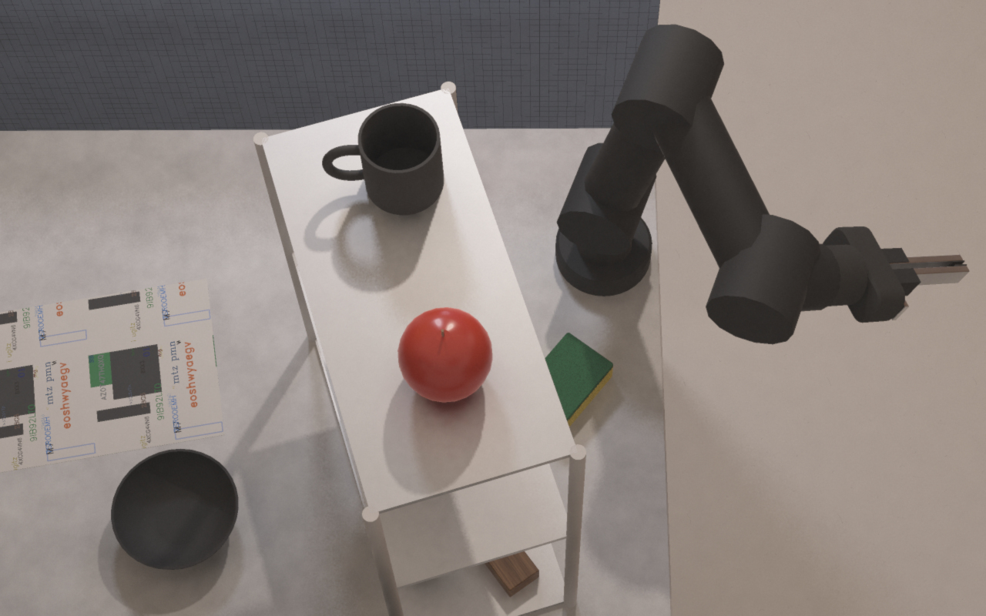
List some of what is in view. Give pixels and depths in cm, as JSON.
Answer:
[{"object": "mug", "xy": [396, 149], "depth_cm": 167.5}]

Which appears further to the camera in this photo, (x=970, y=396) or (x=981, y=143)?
(x=981, y=143)

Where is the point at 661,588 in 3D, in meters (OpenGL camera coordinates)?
(0.188, -0.313, -1.935)

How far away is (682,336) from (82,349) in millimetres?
1314

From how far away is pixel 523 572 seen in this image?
1.915m

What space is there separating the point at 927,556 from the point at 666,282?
2.182 ft

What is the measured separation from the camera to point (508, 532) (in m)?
1.732

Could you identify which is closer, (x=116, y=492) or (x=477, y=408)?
(x=477, y=408)

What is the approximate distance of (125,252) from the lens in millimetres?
2144

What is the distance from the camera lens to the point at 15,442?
203.3 cm

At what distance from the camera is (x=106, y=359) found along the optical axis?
2.079 metres

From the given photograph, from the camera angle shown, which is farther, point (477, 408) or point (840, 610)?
point (840, 610)

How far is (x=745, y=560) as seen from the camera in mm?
2912

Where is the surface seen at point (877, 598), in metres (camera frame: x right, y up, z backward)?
(0.638, -0.482, -2.878)

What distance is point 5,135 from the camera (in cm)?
222.5

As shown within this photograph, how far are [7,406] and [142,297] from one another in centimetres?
20.5

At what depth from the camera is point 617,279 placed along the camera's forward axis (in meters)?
2.072

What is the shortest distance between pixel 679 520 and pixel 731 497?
0.322 feet
